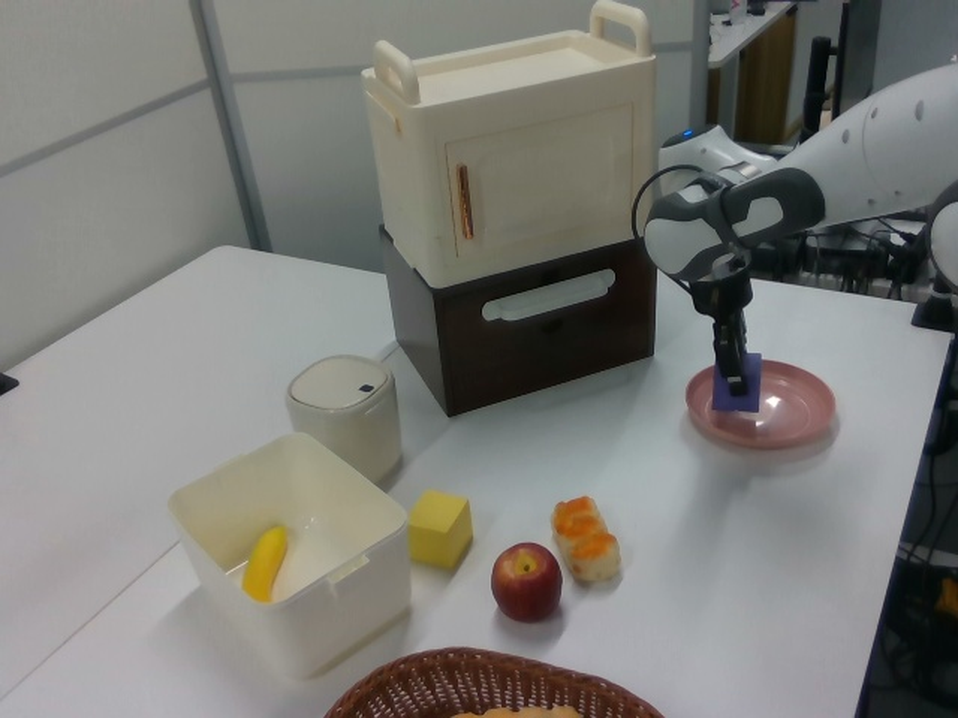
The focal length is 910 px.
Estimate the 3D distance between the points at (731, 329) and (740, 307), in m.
0.03
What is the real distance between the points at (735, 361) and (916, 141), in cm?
46.5
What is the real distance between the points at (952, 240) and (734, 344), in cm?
49.4
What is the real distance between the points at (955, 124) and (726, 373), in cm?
51.9
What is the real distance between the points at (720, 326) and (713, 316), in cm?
1.7
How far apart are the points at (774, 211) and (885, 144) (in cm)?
12.5
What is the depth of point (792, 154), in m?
0.85
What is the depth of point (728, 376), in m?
1.17
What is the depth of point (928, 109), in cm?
71.3
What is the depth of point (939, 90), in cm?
71.0
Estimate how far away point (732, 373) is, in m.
1.17
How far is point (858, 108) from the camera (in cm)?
80.1
